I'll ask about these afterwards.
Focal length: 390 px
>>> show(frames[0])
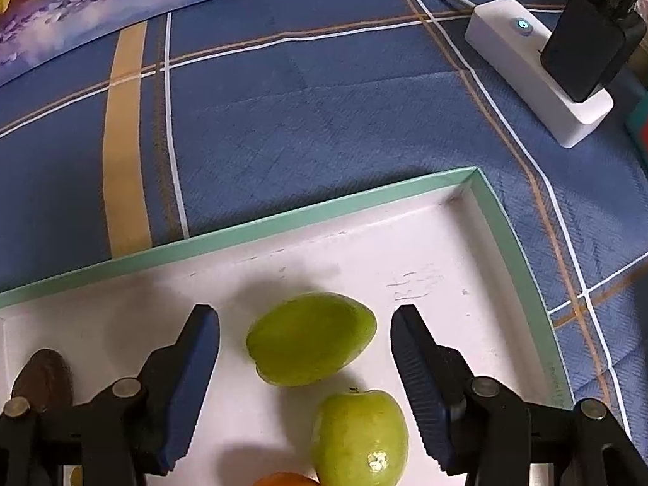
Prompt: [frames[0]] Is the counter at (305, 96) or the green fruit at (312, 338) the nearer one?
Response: The counter at (305, 96) and the green fruit at (312, 338) differ in depth, and the closer of them is the green fruit.

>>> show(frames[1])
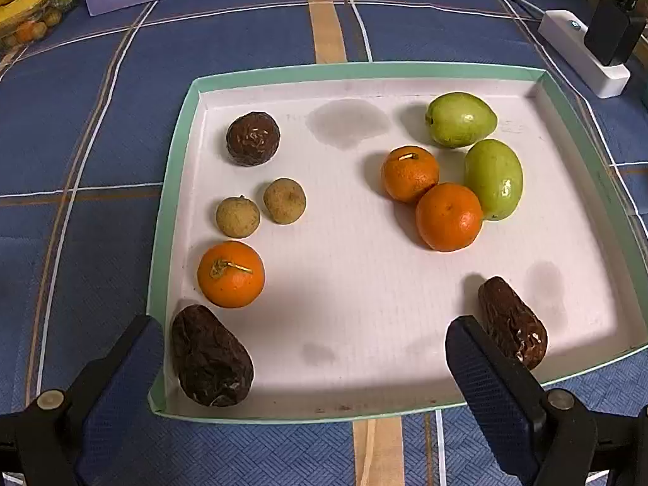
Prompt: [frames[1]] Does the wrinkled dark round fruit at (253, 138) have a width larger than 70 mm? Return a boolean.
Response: False

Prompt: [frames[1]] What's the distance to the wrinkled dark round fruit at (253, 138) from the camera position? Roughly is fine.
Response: The wrinkled dark round fruit at (253, 138) has a depth from the camera of 240 mm.

